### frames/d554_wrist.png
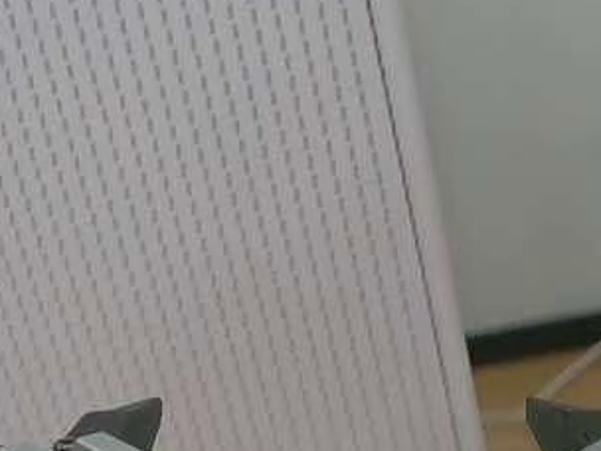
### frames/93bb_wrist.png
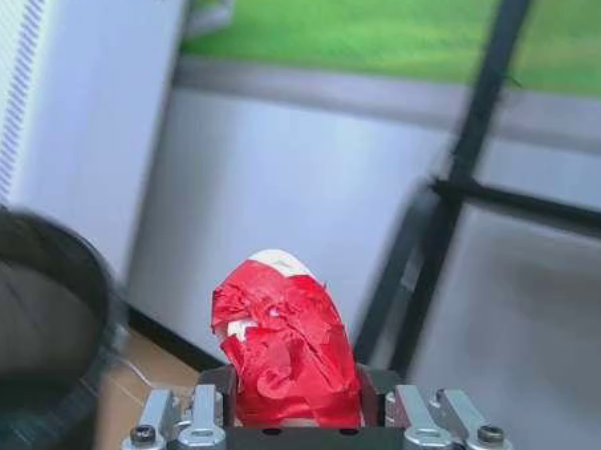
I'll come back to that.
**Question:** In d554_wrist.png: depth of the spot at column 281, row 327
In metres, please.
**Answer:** approx. 0.663 metres

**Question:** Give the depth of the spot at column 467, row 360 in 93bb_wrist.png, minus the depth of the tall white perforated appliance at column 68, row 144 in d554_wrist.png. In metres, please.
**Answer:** 0.290 metres

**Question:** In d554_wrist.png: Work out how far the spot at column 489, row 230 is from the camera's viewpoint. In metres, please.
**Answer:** approx. 1.180 metres

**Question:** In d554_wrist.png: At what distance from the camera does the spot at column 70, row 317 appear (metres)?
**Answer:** approx. 0.672 metres

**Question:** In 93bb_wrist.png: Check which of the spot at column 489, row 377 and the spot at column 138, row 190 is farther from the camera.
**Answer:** the spot at column 138, row 190

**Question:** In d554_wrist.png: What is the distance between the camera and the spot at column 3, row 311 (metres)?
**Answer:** approx. 0.675 metres

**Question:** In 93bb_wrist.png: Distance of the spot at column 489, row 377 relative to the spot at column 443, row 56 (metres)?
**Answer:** approx. 0.588 metres

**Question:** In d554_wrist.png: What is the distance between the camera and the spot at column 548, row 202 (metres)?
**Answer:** approx. 1.160 metres

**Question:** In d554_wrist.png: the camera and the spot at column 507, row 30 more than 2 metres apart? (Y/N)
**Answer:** N

